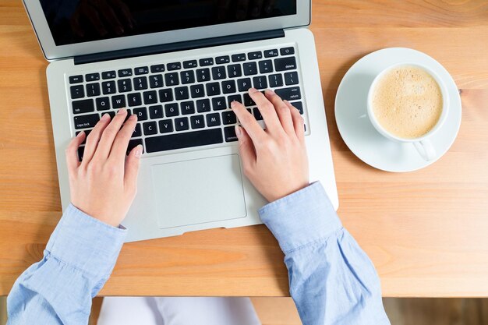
Let me know the depth of the laptop keyboard at pixel <185, 96>.
A. 244.9 centimetres
B. 80.8 centimetres
C. 426.5 centimetres
D. 140.7 centimetres
-> B.
Given 50 centimetres, is the white coffee cup at pixel <424, 139> nearer the camera than that?
A. No
B. Yes
-> A.
How far away from the viewer does the white saucer at pixel <365, 128> sit?
A. 172.4 centimetres
B. 37.3 centimetres
C. 17.3 centimetres
D. 80.2 centimetres
-> D.
